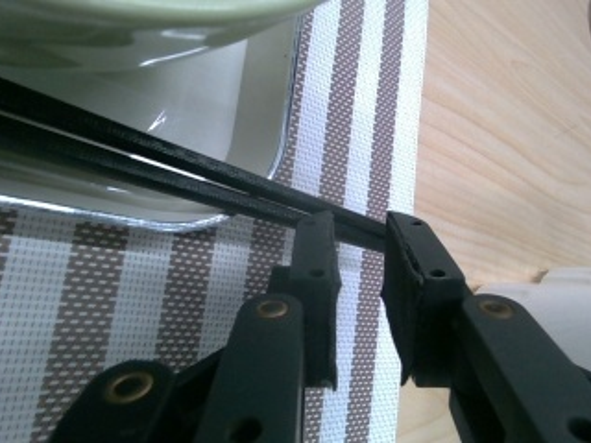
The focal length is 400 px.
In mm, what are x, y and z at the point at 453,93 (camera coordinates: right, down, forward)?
(75, -61, 185)

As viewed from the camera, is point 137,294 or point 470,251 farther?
point 470,251

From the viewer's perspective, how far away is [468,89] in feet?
0.633

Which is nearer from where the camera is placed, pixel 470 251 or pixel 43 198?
pixel 43 198

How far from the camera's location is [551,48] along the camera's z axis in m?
0.252

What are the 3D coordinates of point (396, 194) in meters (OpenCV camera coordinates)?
(0.040, -0.011, 0.158)

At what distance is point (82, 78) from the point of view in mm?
96

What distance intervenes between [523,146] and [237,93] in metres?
0.180

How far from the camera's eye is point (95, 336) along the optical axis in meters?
0.097

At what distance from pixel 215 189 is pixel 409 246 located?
0.043 metres

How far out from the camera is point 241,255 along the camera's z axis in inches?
4.67

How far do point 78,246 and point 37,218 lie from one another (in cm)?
1.0

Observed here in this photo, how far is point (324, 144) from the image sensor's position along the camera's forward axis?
139 mm

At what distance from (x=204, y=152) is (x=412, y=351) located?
7.4cm

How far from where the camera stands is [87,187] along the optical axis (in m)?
0.093

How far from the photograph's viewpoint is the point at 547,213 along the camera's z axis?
0.234 meters

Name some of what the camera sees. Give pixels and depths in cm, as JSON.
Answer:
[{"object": "bowl", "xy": [113, 28], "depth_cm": 4.2}, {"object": "shiny tray", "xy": [231, 111], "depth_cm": 11.7}]
